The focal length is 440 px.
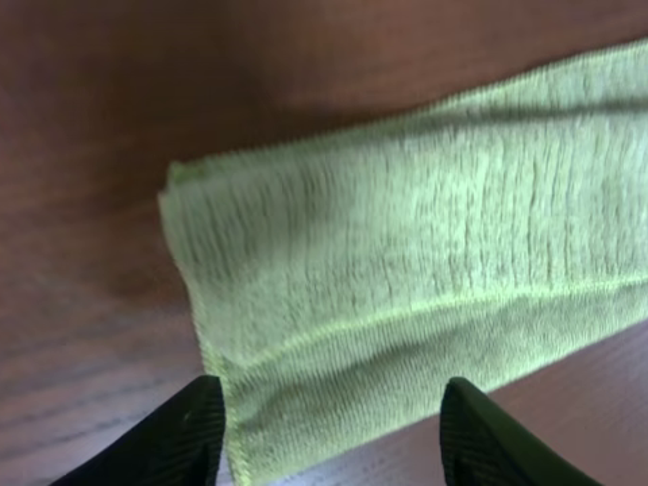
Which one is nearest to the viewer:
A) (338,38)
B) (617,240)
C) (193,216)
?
(193,216)

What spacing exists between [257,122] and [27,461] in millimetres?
139

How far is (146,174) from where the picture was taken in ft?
0.501

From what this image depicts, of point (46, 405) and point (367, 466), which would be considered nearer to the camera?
point (46, 405)

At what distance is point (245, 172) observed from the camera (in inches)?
5.86

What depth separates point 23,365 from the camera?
14.3cm

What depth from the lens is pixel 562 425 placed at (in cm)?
20.7

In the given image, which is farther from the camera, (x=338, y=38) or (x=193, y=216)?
(x=338, y=38)

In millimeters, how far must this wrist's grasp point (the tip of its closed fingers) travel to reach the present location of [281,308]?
60

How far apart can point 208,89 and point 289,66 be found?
0.032 meters

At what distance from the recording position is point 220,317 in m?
0.146

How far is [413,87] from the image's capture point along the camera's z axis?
0.597 ft

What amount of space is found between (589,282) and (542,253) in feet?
0.100

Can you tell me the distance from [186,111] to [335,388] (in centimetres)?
11.5

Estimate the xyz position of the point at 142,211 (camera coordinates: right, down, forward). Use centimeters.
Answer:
(-6.3, -1.1, 15.3)

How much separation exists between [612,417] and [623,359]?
0.029 m

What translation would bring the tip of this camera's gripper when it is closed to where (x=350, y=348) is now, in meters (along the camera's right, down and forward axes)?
(0.010, 0.006, 0.071)

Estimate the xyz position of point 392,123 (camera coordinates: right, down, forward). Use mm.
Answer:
(28, -49, 178)

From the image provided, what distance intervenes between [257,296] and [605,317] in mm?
165

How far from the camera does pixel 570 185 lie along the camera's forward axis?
0.620ft

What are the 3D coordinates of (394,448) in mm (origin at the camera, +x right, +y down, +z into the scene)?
(30, 86, 181)

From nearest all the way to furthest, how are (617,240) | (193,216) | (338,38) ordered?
(193,216)
(338,38)
(617,240)

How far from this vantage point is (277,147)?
0.542ft

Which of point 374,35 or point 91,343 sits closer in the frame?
point 91,343

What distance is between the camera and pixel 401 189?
16.4 centimetres

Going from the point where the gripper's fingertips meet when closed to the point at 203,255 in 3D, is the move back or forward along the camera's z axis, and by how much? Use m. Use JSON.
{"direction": "forward", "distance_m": 0.048}

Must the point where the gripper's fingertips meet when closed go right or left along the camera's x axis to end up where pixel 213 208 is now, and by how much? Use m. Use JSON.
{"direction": "left", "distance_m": 0.036}
